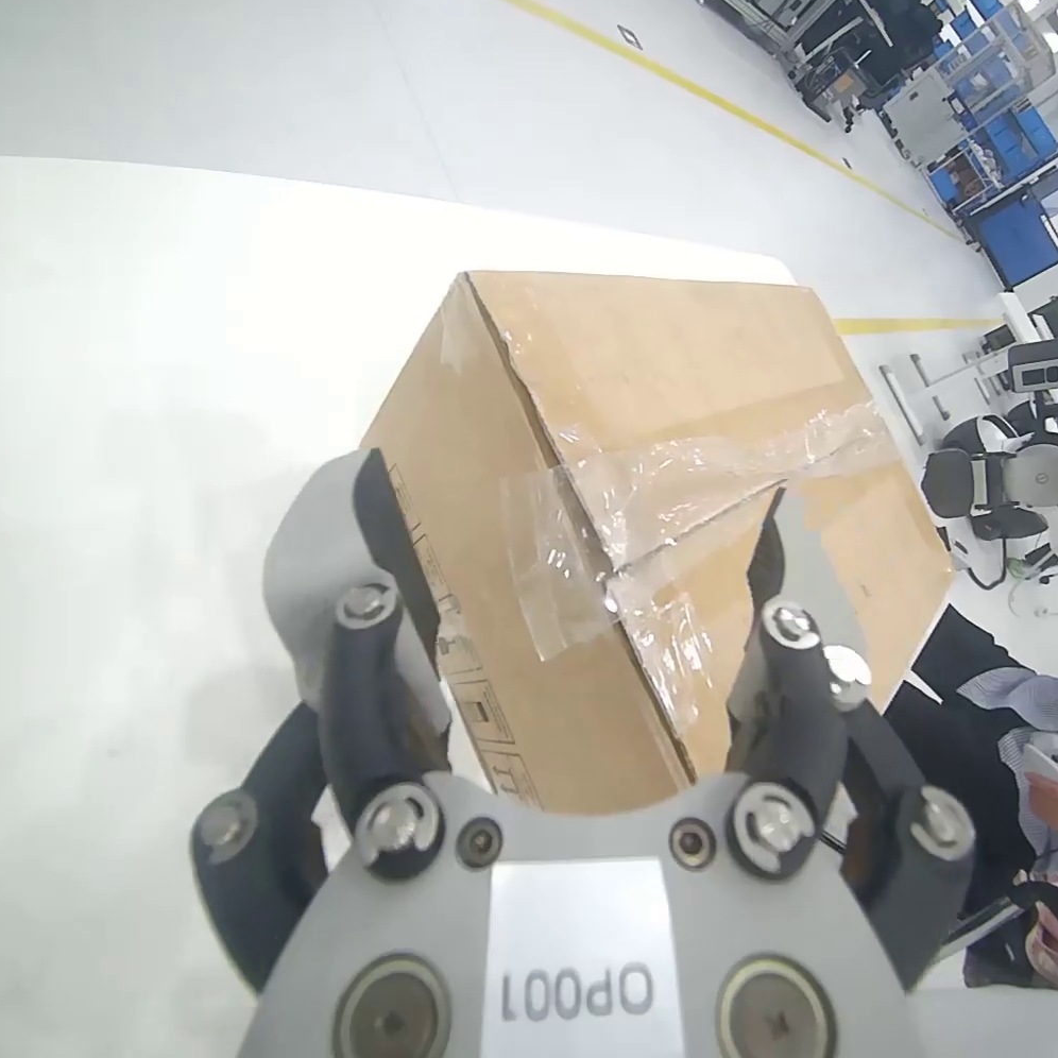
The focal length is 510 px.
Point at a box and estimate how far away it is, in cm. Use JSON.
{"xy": [589, 448], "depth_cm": 17.9}
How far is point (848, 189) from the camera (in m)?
3.95
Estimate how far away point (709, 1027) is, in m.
0.04
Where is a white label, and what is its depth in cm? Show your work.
Position in the image: (579, 977)
Opposite edges: (488, 958), (673, 958)
Size in pixels = 673 - 488 = 185 px
Actual size ≈ 1.8 cm
Depth = focal length · actual size / size in pixels = 510 · 1.8 / 185 = 5.0 cm
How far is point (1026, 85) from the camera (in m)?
5.01
